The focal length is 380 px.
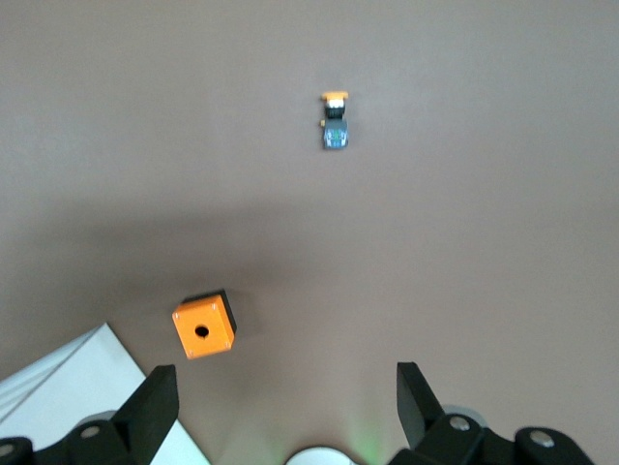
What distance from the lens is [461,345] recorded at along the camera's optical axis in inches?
25.89

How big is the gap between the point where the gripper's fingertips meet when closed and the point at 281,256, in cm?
45.0

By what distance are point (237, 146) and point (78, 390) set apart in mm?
412

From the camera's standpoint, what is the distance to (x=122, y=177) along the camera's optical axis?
57.5cm

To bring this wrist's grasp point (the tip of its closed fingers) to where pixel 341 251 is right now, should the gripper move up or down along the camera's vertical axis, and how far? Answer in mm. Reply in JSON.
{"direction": "up", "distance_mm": 32}

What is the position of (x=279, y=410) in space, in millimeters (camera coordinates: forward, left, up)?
(681, 60, -322)

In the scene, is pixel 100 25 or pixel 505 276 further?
pixel 505 276

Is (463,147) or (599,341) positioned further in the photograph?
(599,341)

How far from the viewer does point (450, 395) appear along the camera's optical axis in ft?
2.235

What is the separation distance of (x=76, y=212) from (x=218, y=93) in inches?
11.50

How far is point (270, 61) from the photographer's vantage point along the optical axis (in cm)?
54.1

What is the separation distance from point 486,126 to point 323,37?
0.279 m

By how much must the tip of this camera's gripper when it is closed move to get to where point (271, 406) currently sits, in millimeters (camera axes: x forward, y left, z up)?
(515, 63, -254)

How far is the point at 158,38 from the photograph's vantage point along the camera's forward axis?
1.738 ft

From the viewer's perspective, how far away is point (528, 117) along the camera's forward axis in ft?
1.861

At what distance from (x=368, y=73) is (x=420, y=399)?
20.40 inches

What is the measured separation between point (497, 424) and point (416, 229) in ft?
1.379

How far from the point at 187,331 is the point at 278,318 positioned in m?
0.149

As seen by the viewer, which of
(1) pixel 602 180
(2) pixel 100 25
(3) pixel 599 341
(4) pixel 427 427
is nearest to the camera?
(4) pixel 427 427

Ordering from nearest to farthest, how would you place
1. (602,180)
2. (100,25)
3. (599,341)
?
(100,25)
(602,180)
(599,341)

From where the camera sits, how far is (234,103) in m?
0.553

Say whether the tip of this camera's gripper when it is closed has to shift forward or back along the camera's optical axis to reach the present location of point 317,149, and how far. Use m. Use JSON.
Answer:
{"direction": "forward", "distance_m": 0.409}

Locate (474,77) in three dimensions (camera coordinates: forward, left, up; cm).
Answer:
(55.2, -24.1, 23.2)

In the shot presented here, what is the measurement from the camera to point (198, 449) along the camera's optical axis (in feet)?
2.282

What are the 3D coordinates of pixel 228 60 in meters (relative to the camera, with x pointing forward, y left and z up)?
(0.539, 0.120, 0.251)

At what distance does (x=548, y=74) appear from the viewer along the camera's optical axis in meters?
0.553

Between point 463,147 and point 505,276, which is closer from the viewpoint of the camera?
point 463,147
